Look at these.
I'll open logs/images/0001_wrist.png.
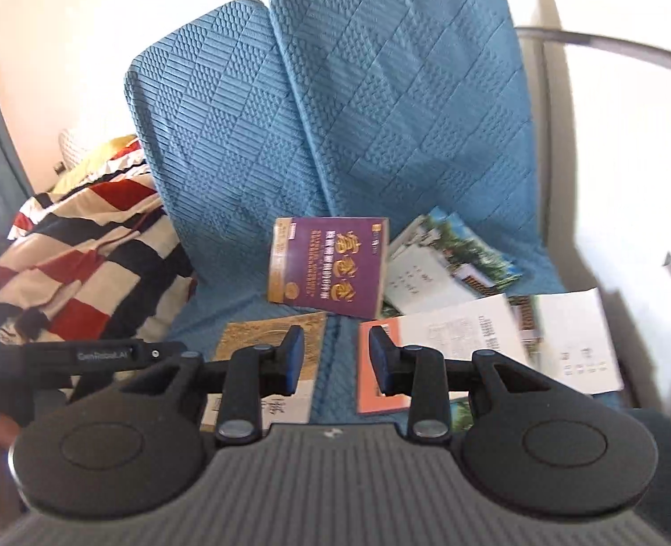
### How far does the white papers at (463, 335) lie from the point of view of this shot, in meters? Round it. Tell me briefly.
It's roughly 0.40 m from the lens.

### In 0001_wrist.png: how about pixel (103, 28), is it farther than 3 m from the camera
no

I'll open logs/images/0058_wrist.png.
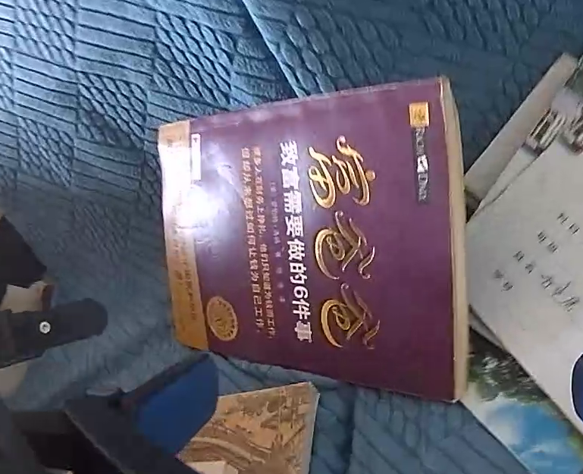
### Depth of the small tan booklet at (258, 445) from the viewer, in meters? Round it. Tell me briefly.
Roughly 0.28 m.

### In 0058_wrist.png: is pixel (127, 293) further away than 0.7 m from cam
no

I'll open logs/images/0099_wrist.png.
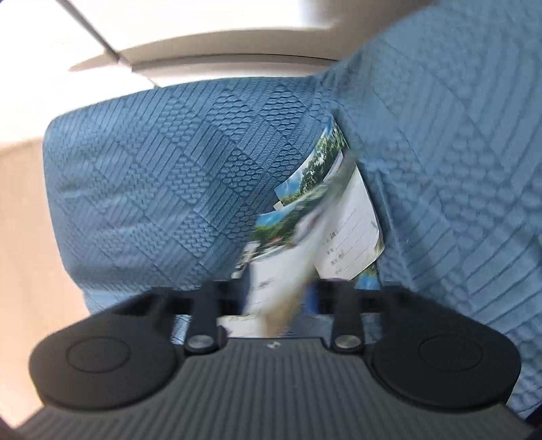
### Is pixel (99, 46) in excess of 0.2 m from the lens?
yes

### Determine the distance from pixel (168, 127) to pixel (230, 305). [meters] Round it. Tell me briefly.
My estimate is 0.32 m.

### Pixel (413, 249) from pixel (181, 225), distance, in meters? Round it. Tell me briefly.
Estimated: 0.34 m.

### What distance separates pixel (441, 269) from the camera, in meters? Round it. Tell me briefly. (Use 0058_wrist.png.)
Pixel (441, 269) sits about 0.24 m away.

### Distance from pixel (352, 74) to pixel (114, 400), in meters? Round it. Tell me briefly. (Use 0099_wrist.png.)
I'd say 0.28 m.

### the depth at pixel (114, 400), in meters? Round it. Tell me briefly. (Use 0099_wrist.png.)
It's roughly 0.03 m from the lens.

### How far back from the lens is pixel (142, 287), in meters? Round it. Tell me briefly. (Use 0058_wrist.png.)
0.44 m, roughly.

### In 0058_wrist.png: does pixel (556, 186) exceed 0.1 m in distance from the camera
yes

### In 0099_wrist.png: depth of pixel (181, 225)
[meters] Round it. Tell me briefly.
That's 0.39 m.

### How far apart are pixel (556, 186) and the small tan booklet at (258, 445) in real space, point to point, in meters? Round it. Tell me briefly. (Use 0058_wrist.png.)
0.21 m or so.

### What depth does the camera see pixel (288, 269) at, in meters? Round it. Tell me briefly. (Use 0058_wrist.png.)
Roughly 0.30 m from the viewpoint.

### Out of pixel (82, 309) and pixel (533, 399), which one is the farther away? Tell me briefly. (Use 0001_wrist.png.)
That's pixel (82, 309).

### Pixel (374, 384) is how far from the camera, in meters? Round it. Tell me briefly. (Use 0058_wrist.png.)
Looks like 0.27 m.

